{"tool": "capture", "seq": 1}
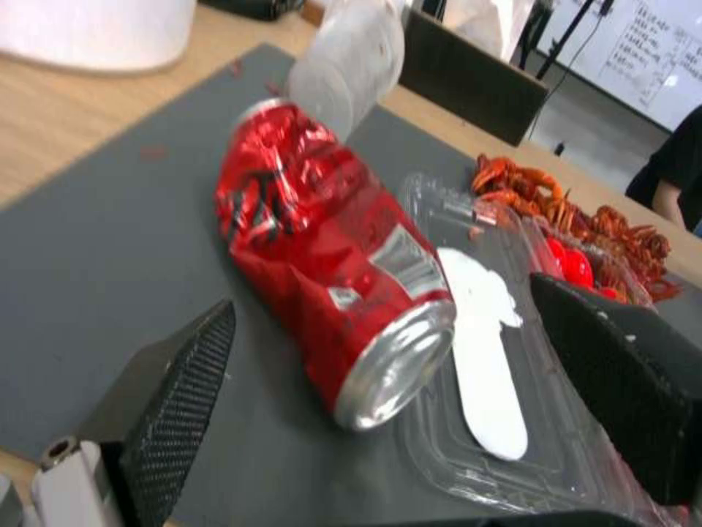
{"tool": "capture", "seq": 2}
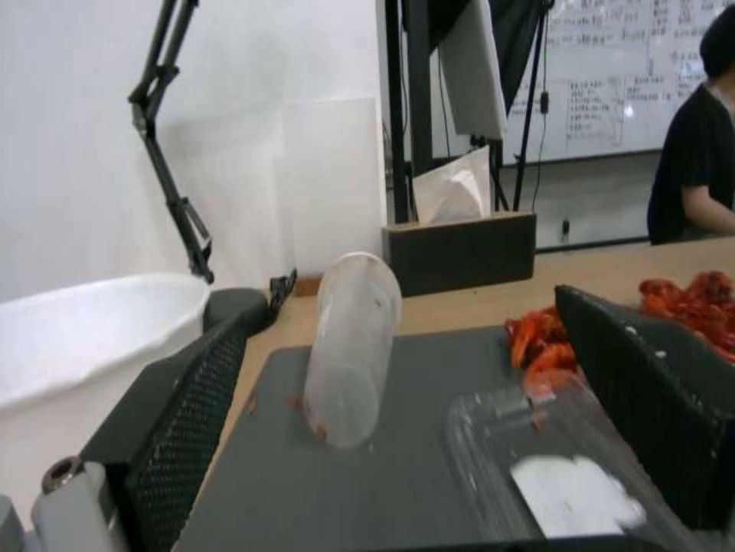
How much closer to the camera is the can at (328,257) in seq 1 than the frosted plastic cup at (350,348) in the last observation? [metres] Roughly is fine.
0.14 m.

